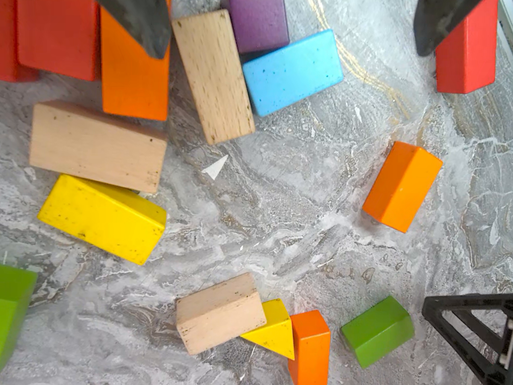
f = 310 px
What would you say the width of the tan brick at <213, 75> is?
Around 29 millimetres, I'd say.
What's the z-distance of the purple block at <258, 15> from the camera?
Roughly 165 millimetres.
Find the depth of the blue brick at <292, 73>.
180 millimetres from the camera.
